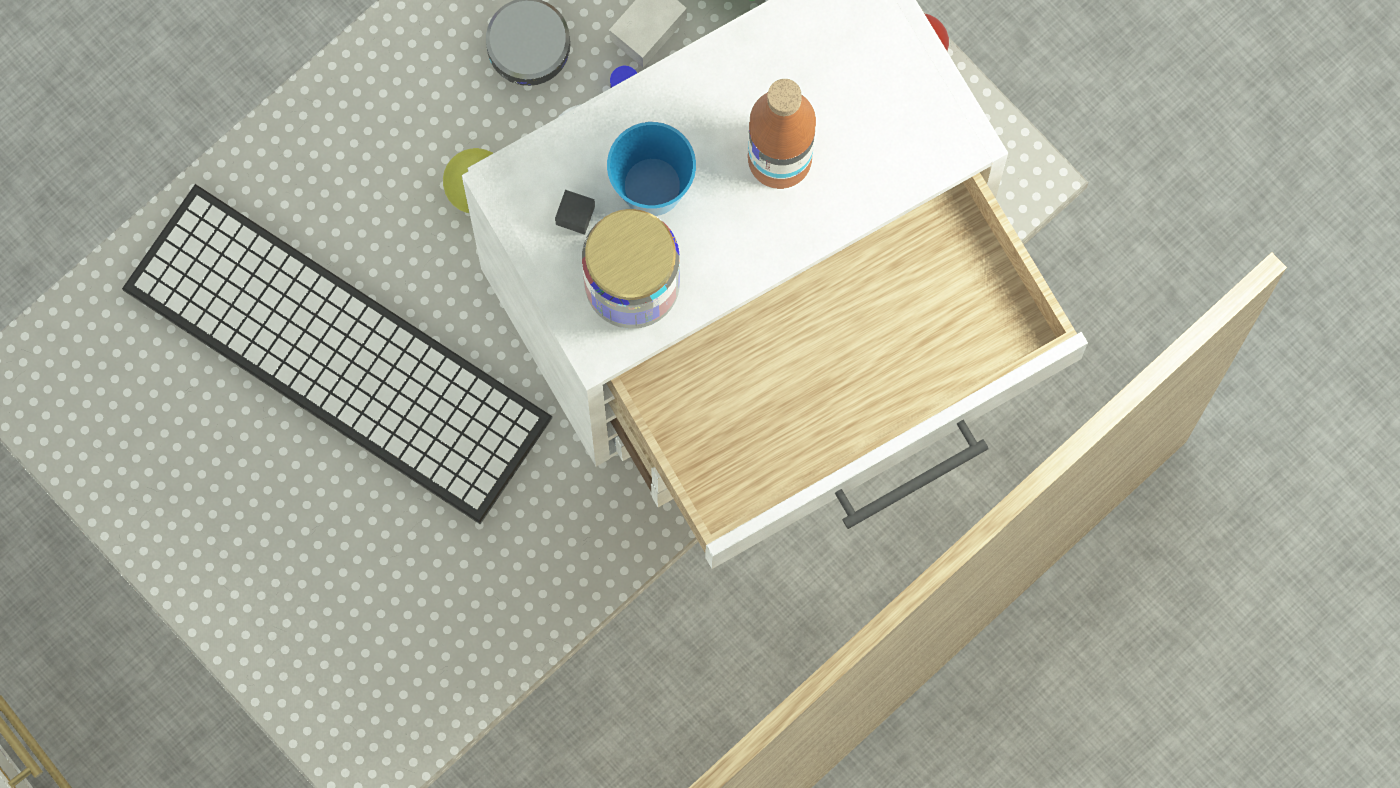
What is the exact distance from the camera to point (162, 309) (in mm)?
4735

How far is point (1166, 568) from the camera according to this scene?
209.47 inches

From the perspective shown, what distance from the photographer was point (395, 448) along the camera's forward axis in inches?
185.26

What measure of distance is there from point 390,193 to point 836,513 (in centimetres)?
80.4

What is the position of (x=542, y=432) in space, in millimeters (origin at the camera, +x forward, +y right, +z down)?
(4722, -158, 39)

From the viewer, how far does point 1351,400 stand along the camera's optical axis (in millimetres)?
5357

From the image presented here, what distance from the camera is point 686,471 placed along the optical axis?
14.450 ft

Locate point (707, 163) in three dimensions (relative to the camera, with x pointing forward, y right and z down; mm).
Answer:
(4364, 7, -213)

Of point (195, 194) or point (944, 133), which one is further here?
point (195, 194)

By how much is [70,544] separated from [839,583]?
87.0cm

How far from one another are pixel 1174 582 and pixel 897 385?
98.8 centimetres

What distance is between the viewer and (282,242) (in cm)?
474.8

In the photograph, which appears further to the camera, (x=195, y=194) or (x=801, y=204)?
(x=195, y=194)

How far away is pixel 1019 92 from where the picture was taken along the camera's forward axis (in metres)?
5.424

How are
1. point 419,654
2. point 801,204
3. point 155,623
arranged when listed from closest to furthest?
point 801,204 < point 419,654 < point 155,623

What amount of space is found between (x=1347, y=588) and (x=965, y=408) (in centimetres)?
111.1

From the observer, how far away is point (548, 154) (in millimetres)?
4365

